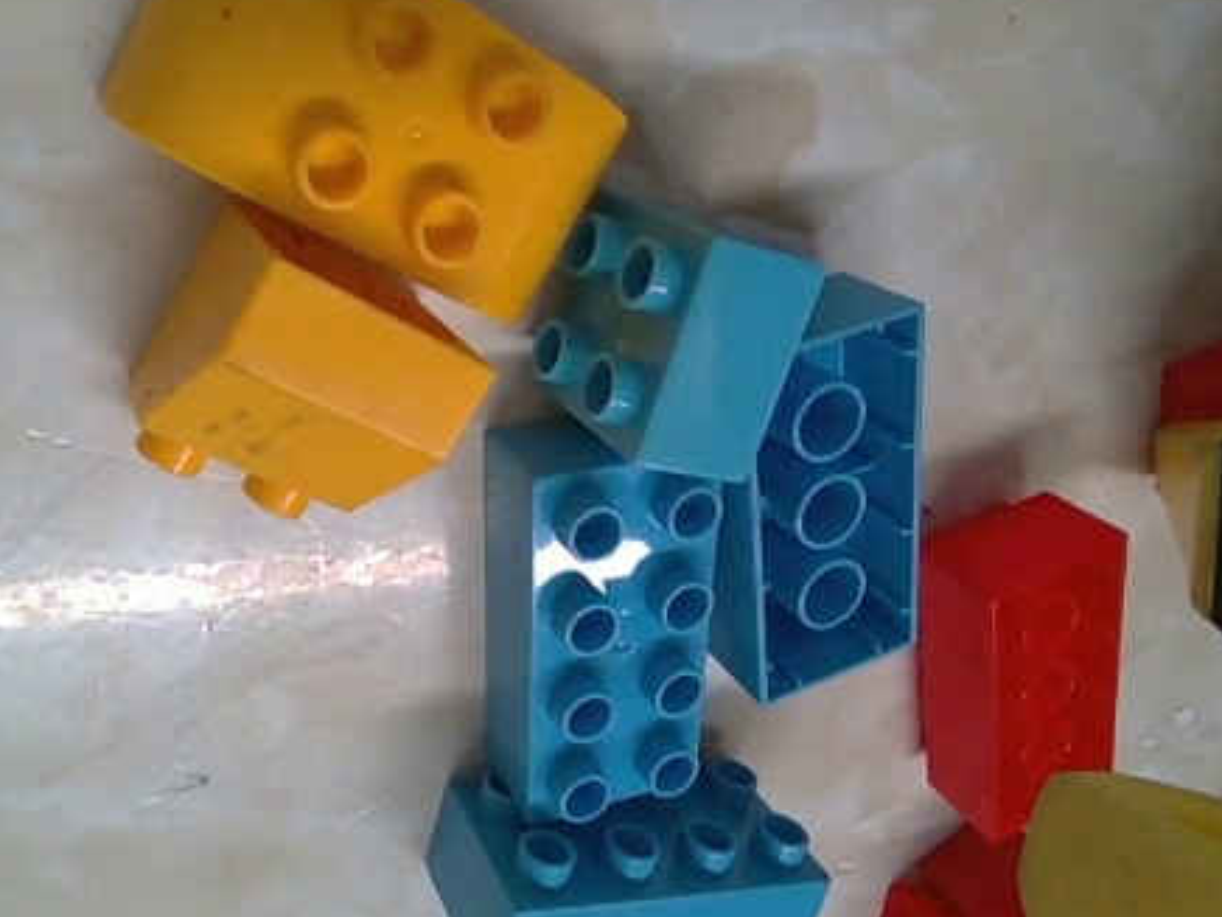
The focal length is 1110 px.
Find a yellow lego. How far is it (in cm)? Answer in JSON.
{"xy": [298, 68], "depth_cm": 12.4}
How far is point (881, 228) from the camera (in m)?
0.185
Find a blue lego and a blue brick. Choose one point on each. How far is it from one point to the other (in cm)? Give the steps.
Blue lego: pixel (690, 884), depth ~ 18.4 cm
Blue brick: pixel (819, 531), depth ~ 17.6 cm
Difference across the image ~ 6.3 cm
Depth difference = 18.4 - 17.6 = 0.8 cm
Straight-line distance = sqrt(difference across the image**2 + depth difference**2) = sqrt(6.3**2 + 0.8**2) = 6.4 cm
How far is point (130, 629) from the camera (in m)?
0.163
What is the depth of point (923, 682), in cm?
22.5
